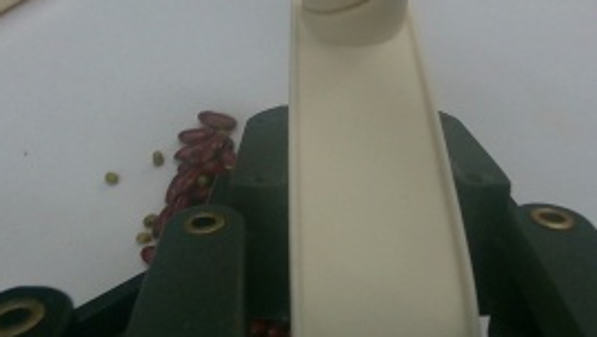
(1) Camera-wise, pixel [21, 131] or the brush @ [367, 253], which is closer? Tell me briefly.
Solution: Closer: the brush @ [367, 253]
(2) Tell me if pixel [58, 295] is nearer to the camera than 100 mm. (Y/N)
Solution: Y.
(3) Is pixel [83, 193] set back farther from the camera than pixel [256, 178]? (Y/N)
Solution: Y.
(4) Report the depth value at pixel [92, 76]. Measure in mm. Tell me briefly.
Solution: Around 230 mm.
